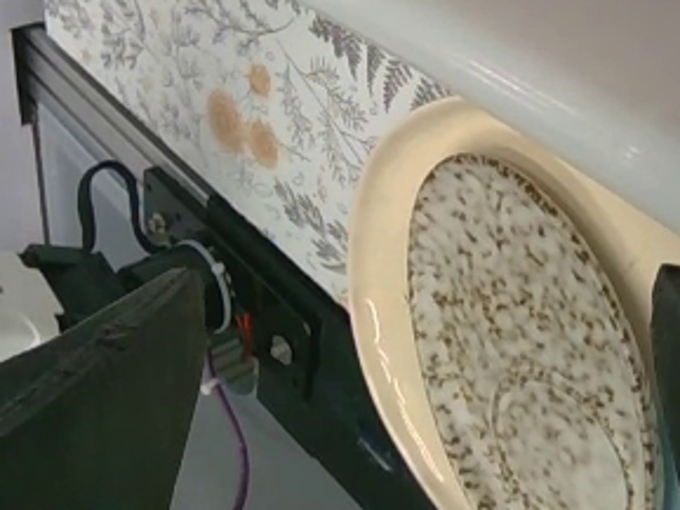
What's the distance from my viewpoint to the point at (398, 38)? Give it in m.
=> around 0.214m
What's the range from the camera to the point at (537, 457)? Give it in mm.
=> around 349mm
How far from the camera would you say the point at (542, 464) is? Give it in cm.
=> around 34.8cm
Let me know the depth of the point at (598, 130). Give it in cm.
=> around 17.8cm
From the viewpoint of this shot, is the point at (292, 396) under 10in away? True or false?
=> false
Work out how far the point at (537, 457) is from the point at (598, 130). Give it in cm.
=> around 19.9cm
